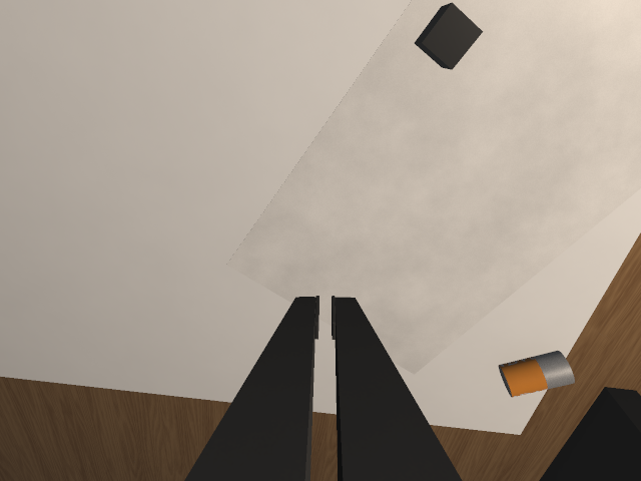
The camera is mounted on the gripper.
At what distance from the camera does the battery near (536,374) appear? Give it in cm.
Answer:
About 36.9 centimetres from the camera.
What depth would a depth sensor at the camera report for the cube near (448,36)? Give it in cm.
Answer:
Somewhere near 23.4 centimetres.
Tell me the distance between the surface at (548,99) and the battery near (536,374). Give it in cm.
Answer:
About 26.2 centimetres.
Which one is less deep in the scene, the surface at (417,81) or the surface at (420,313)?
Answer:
The surface at (417,81), by the look of it.
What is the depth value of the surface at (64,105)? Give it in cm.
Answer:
It's roughly 29.0 centimetres from the lens.
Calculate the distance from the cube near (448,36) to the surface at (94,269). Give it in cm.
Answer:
Just about 36.7 centimetres.
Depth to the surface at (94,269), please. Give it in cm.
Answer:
Looks like 36.2 centimetres.
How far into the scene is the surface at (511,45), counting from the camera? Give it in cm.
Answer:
It's about 25.8 centimetres away.
